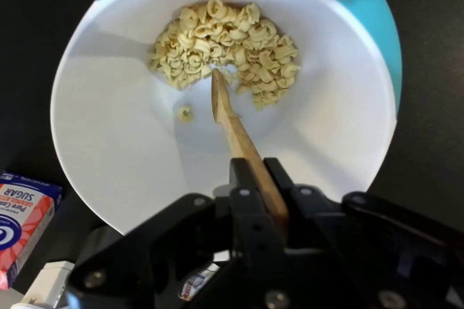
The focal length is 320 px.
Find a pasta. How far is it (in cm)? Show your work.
Position in the image: (220, 35)
Endpoints: (162, 32), (299, 67)
Span in pixels = sqrt((299 - 162)**2 + (67 - 32)**2) = 141 px
Physical span ~ 14.8 cm
Distance = focal length * physical span / span in pixels = 320 * 14.8 / 141 = 33.6 cm
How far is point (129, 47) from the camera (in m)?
0.319
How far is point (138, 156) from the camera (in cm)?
38.1
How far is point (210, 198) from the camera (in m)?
0.124
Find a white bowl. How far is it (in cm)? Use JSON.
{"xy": [140, 158], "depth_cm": 38.3}
